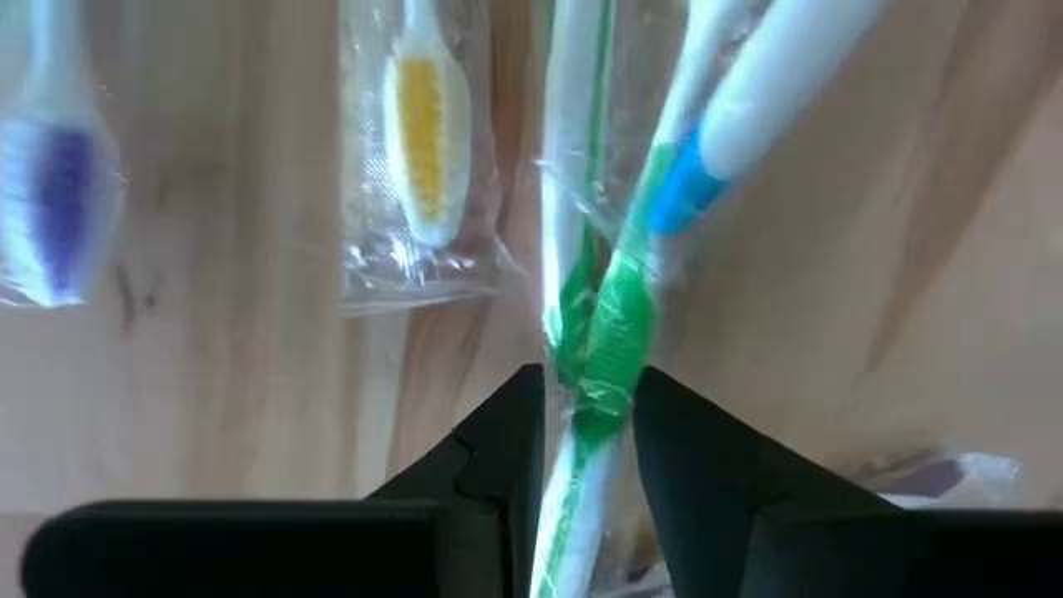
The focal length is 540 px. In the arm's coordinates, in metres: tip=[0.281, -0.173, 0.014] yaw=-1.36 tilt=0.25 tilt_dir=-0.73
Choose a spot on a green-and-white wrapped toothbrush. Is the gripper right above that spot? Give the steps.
Green-and-white wrapped toothbrush: at (602, 339)
Where the gripper would land: (584, 396)
Offset right in the picture: about 0.004 m
Offset up in the picture: about 0.013 m
Picture right, in the arm's axes = (cos(yaw), sin(yaw)) = (cos(-1.36), sin(-1.36)) = (0.209, -0.978)
Picture up, in the arm's axes = (-sin(yaw), cos(yaw)) = (0.978, 0.209)
Move = offset right * picture right + offset up * picture up = 0.004 * (0.209, -0.978) + 0.013 * (0.978, 0.209) = (0.014, -0.001) m
Target = tip + move = (0.281, -0.173) + (0.014, -0.001) = (0.295, -0.174) m
Distance to move = sqrt(0.014^2 + (-0.001)^2) = 0.014 m
Lined up (within 0.02 m)? 0.014 < 0.02, so yes
